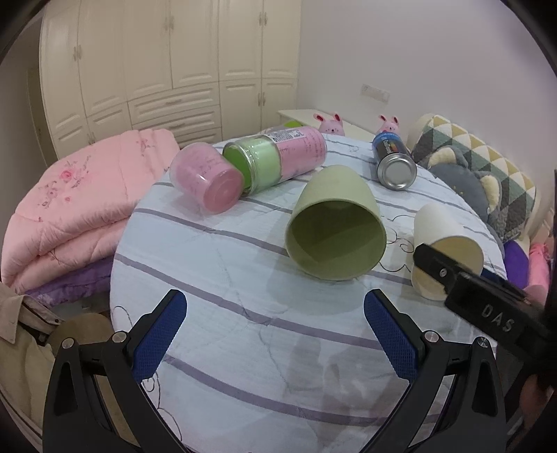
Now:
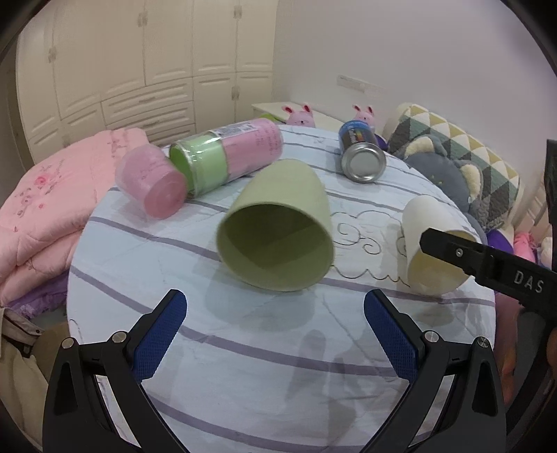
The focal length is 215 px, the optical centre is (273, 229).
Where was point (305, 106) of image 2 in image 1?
[336, 115]
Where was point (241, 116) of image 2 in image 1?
[267, 122]
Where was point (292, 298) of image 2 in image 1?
[345, 286]
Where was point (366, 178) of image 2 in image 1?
[399, 186]
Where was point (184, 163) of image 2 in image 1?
[243, 162]
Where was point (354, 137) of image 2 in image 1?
[389, 147]
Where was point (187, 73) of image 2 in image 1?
[214, 77]
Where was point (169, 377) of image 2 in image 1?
[234, 358]
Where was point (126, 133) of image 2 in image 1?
[154, 133]
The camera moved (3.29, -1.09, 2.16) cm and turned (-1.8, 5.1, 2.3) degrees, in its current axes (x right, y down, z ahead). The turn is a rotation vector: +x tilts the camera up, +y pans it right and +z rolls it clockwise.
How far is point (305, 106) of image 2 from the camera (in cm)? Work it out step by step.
Same point in image 1: (336, 115)
Lens distortion: too large to triangulate
Depth by eye ≈ 60.3 cm
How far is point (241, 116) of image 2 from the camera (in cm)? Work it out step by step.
Same point in image 1: (267, 122)
Lens distortion: too large to triangulate
Depth by eye ≈ 186.1 cm
